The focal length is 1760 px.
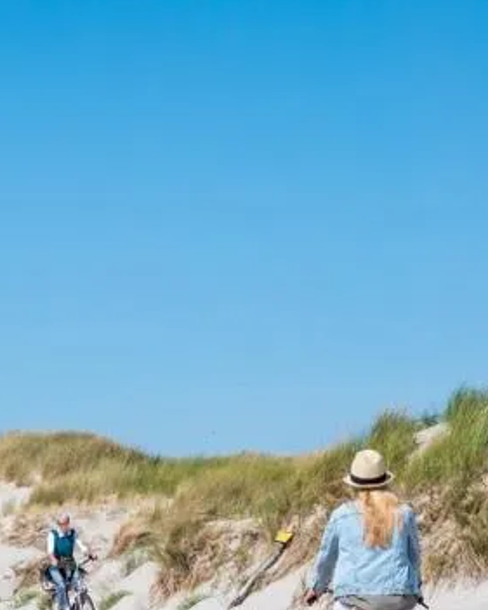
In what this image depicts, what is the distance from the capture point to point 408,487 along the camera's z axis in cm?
3413

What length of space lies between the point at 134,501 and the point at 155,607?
18.3 metres

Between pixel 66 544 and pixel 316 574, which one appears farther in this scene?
pixel 66 544

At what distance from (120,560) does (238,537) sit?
25.0ft

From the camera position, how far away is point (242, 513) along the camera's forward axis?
39336 mm

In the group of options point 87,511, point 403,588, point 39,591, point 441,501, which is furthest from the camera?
point 87,511

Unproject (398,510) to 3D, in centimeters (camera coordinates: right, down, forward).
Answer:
(97, 129, 1100)

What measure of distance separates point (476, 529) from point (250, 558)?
790cm

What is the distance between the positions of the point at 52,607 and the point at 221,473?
44.5 ft

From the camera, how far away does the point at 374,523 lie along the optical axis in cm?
1083

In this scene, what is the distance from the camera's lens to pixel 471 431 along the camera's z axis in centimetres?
3430

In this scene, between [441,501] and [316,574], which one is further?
[441,501]

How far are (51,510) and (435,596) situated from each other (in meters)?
29.7

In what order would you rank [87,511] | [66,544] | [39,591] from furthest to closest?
[87,511]
[39,591]
[66,544]

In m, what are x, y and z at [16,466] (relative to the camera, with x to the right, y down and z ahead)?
(-8.58, 6.09, 66.49)

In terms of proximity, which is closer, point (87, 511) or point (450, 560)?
point (450, 560)

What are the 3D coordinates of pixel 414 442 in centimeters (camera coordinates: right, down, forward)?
(360, 290, 3715)

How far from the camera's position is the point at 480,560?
1203 inches

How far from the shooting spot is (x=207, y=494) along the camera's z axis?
4126cm

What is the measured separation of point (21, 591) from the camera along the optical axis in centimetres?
4667

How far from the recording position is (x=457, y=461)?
33.5 meters

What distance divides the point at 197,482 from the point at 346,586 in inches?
1325

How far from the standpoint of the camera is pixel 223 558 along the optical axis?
3853 centimetres
